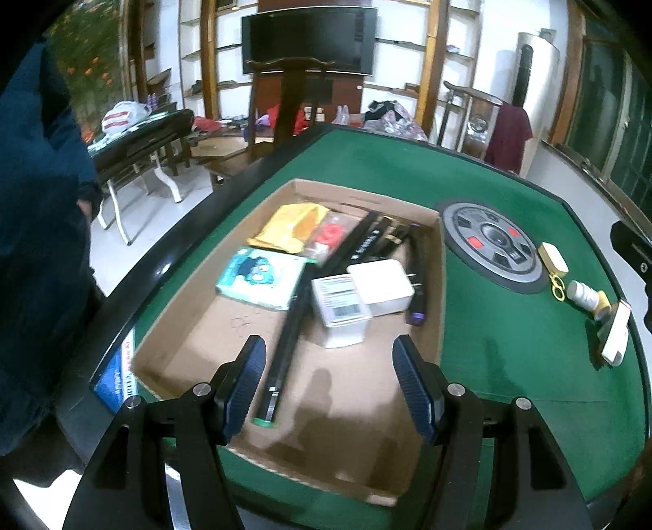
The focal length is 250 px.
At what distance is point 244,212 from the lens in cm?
33.2

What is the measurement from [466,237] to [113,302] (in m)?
0.470

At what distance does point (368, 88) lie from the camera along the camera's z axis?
1717 mm

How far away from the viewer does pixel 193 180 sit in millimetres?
1929

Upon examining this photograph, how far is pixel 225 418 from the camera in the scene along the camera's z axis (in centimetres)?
6.4

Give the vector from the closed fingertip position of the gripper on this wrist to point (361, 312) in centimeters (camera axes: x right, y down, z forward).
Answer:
(2.5, -0.9, 5.2)

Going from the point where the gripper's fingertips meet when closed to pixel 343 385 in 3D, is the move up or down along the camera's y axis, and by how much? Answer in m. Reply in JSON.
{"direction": "down", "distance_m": 0.048}

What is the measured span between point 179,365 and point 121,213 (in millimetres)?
2289

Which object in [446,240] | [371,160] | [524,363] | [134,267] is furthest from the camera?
[371,160]

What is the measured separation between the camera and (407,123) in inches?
60.62

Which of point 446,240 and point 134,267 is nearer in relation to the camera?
point 134,267

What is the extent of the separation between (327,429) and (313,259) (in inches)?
5.70

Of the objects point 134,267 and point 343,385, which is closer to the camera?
point 343,385

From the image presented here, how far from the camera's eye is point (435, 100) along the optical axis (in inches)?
61.37

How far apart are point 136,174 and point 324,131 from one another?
5.703ft

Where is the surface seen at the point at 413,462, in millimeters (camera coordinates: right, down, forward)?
(54, 116, 119)

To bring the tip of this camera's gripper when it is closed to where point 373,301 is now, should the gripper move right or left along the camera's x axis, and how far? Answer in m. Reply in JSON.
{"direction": "right", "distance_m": 0.038}

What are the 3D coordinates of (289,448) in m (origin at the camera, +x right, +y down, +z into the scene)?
(-0.027, 0.119, 0.144)

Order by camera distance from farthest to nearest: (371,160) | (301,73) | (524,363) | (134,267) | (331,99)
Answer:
(331,99), (301,73), (371,160), (134,267), (524,363)

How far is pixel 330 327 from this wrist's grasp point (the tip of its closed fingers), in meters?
0.044

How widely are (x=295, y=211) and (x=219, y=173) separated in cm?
98.9

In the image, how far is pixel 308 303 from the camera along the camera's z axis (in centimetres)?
20.6

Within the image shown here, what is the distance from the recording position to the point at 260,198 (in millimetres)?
359

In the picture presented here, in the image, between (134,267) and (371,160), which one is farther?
(371,160)

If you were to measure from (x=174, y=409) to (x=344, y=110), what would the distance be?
6.844ft

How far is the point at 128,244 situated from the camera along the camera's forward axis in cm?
132.8

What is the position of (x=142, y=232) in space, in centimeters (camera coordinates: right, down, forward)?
(-132.2, -31.9, 142.7)
